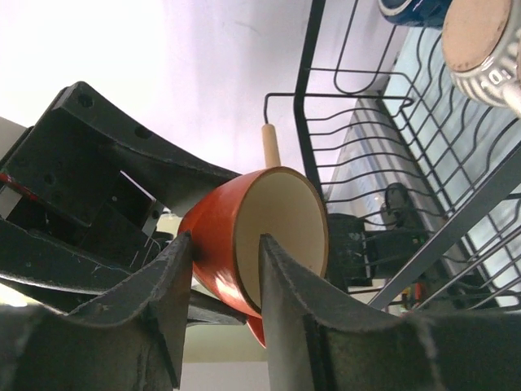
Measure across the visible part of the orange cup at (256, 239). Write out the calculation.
Physical size ≈ 6.7 cm
Edges: (199, 281), (317, 196)
Size in pixels = √((317 - 199)² + (281 - 196)²) = 145 px
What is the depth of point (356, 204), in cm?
64.0
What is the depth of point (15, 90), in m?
0.616
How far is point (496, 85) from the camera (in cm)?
20.9
